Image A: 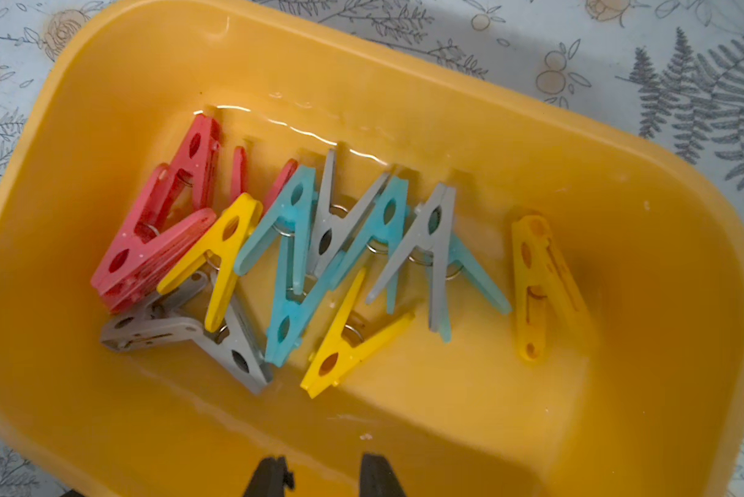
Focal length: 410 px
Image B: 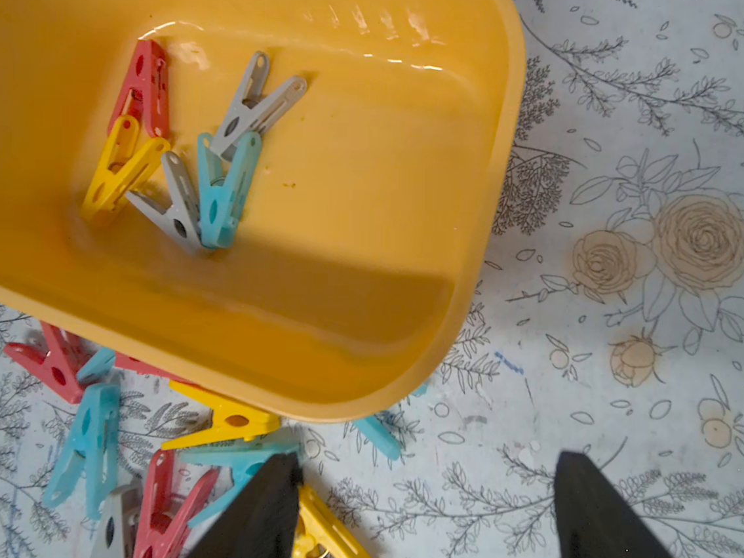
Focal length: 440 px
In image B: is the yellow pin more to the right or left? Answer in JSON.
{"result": "left"}
